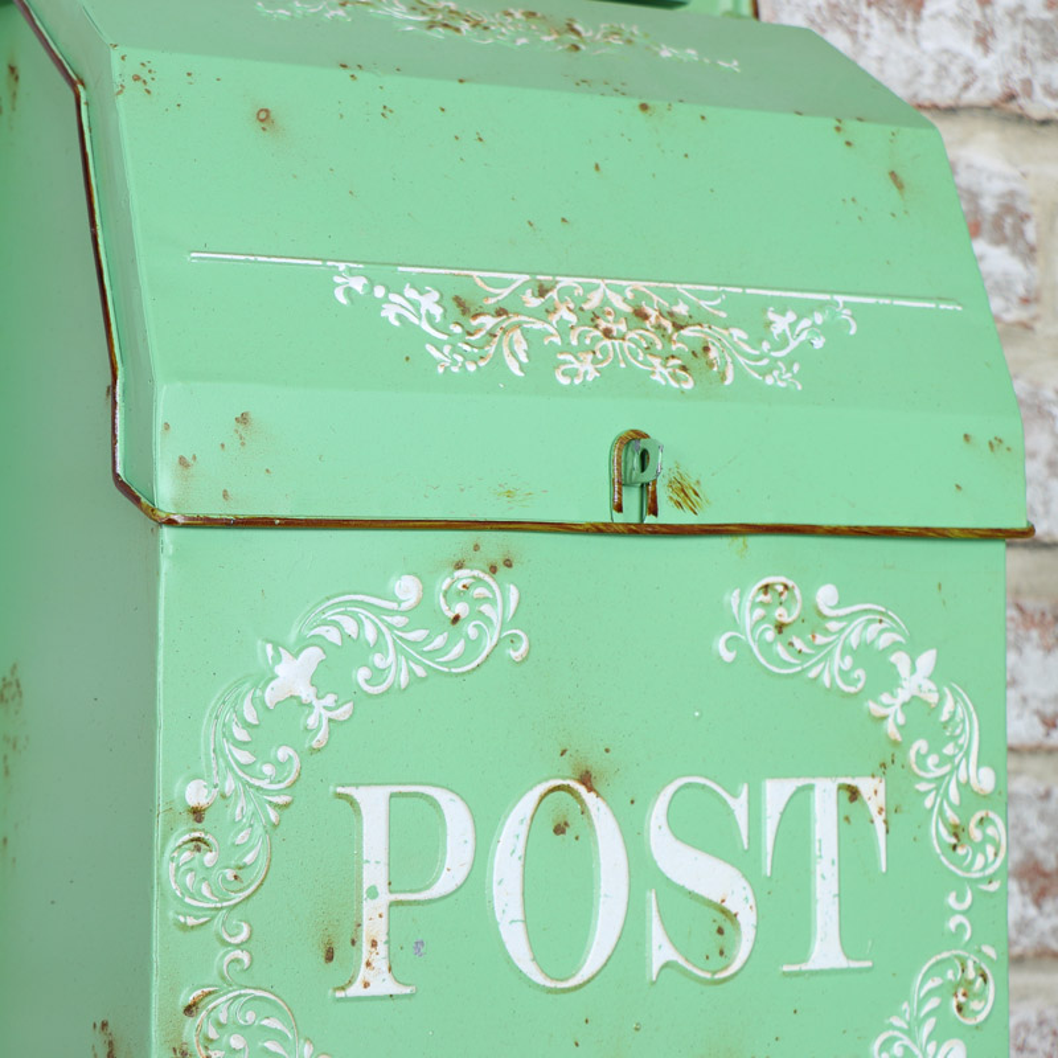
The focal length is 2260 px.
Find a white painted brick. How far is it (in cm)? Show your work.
Position in the image: (1000, 232)
Opposite edges: (979, 152), (1022, 323)
Span in pixels = √((1022 − 979)² + (323 − 152)²) = 176 px
Physical span ≈ 6.5 cm
Depth = focal length × physical span / span in pixels = 2260 × 6.5 / 176 = 83.5 cm
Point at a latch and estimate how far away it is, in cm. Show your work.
Position in the image: (635, 475)
Opposite edges: (634, 520), (636, 430)
Span in pixels = √((636 − 634)² + (520 − 430)²) = 90 px
Physical span ≈ 2.4 cm
Depth = focal length × physical span / span in pixels = 2260 × 2.4 / 90 = 60.3 cm
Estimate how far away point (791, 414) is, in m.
0.631
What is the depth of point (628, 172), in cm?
65.0
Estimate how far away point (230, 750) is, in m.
0.580
